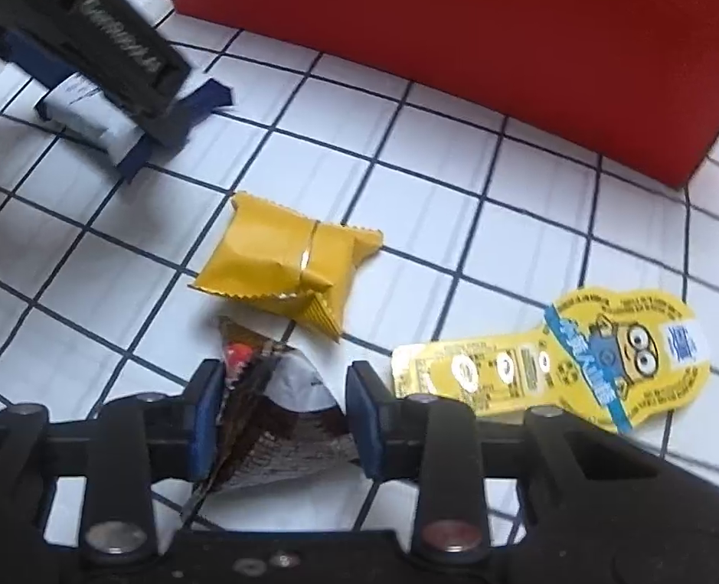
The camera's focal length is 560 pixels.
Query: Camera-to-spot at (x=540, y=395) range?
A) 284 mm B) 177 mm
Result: B)
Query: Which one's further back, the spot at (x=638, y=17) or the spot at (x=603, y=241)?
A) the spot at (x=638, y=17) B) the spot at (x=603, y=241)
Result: B)
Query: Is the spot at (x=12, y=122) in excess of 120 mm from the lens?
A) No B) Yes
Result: B)
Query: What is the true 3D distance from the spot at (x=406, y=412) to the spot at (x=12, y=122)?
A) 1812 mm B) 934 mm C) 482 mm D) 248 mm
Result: D)
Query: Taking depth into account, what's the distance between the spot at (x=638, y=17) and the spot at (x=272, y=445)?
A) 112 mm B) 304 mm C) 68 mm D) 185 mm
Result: D)
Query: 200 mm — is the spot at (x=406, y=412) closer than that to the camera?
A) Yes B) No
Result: A)
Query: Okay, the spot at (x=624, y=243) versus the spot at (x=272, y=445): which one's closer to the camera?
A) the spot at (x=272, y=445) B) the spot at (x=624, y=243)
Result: A)
